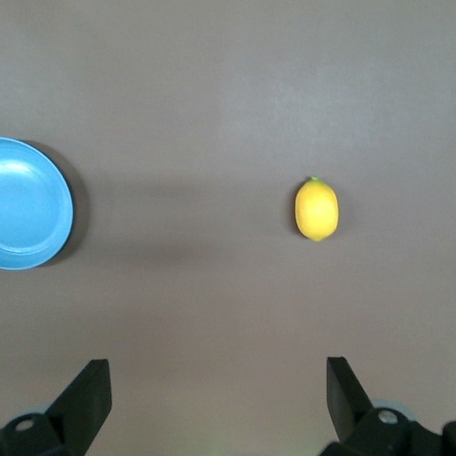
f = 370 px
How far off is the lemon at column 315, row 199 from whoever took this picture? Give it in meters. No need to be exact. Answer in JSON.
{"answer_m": 0.50}

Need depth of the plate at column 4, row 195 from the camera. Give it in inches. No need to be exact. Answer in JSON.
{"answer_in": 21}

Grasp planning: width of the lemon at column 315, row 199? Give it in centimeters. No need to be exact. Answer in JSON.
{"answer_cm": 6}

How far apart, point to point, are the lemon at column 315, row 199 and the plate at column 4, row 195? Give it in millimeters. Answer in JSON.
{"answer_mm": 459}

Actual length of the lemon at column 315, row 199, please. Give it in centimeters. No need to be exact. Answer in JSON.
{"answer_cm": 9}

